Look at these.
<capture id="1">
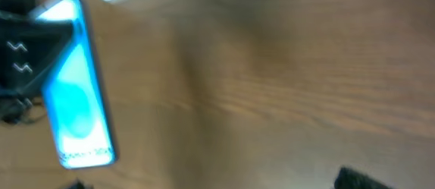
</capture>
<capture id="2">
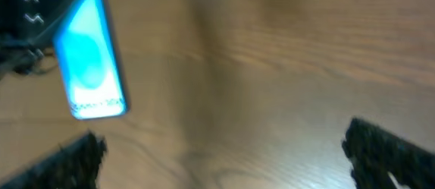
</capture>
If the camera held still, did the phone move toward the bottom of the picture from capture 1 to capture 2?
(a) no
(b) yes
(a) no
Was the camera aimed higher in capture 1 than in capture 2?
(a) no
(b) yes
(b) yes
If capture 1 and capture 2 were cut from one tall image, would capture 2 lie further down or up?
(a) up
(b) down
(b) down
